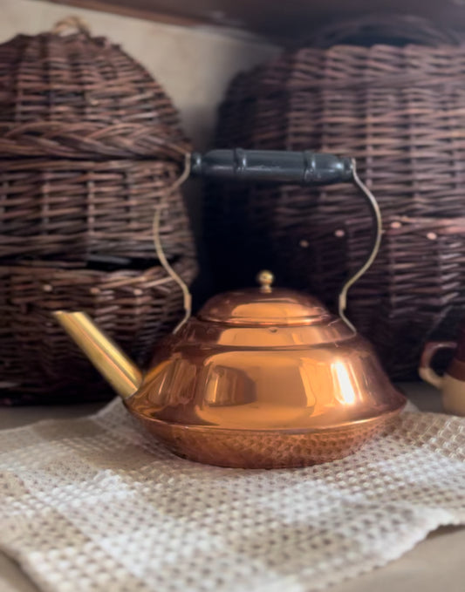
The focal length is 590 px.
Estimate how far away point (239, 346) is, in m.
0.464
